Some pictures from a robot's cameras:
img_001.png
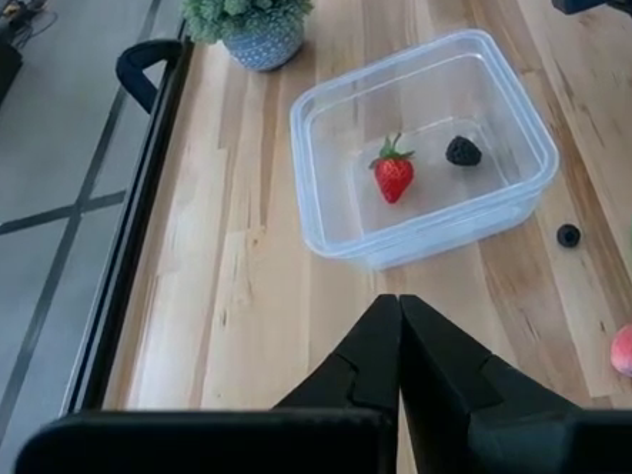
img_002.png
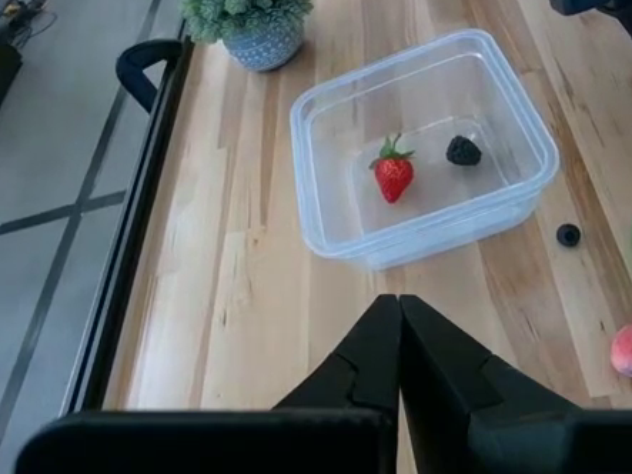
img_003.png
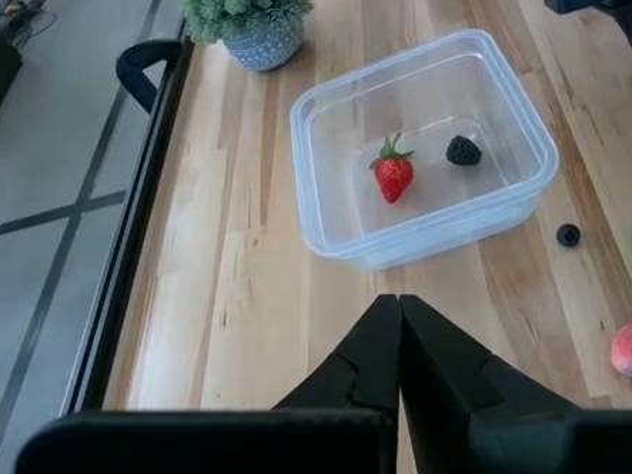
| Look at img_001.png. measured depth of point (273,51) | 0.51 meters. |
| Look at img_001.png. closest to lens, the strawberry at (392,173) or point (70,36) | The strawberry at (392,173). |
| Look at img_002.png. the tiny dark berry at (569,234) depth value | 0.29 meters. |
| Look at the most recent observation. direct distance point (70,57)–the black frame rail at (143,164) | 3.34 meters. |
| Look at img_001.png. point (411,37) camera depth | 0.47 meters. |
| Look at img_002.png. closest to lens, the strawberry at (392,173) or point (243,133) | The strawberry at (392,173). |
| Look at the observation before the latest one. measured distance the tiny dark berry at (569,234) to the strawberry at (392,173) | 0.13 meters. |
